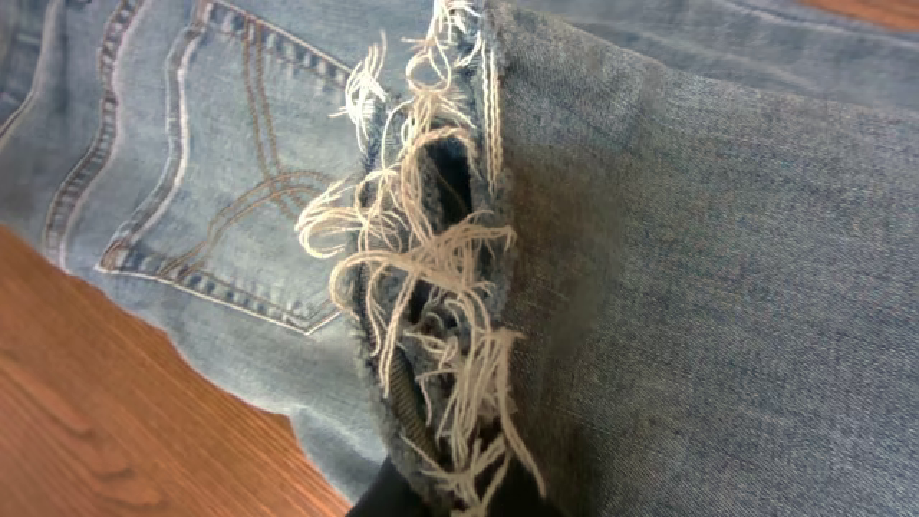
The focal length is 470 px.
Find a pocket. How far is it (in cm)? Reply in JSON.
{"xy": [260, 148], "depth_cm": 21.6}
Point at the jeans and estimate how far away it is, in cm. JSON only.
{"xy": [710, 129], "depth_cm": 16.8}
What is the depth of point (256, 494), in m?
0.237
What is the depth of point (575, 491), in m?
0.176
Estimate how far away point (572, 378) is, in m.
0.179
